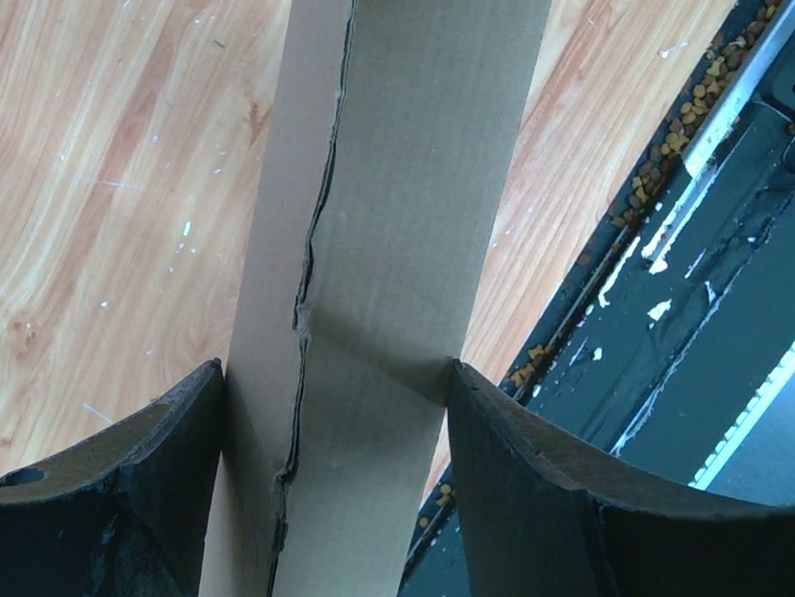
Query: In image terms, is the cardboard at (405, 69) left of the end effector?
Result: no
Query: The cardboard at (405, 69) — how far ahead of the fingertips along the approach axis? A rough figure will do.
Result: Projected onto the approach axis, the distance from the fingertips to the cardboard at (405, 69) comes to 3 centimeters.
